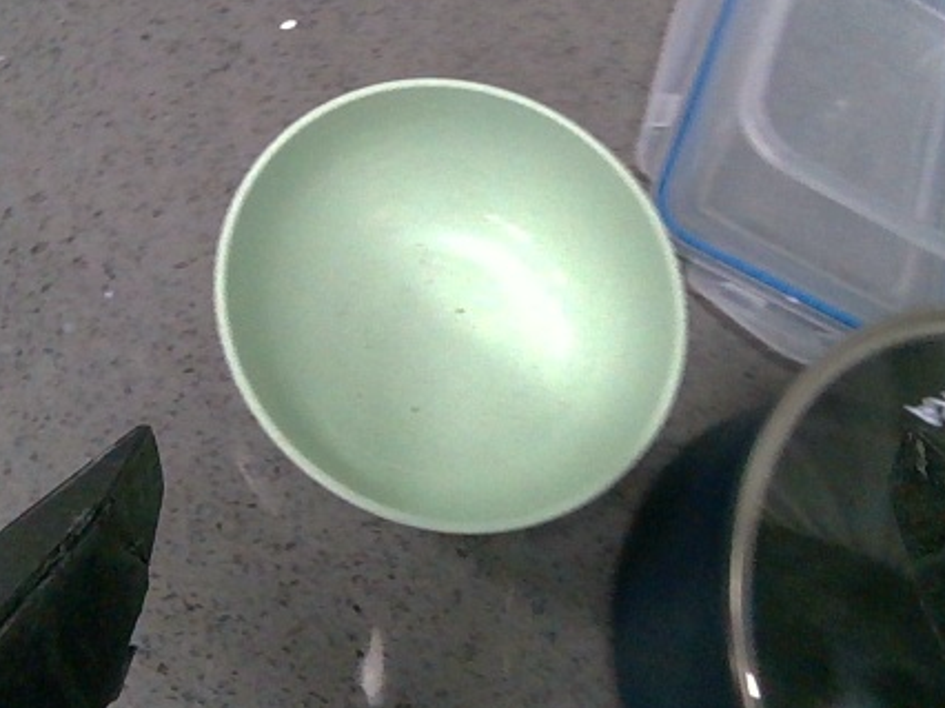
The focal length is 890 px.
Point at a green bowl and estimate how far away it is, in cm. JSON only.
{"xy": [449, 291], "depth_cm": 30.7}
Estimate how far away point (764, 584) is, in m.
0.203
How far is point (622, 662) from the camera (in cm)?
26.5
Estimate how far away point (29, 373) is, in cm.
27.1
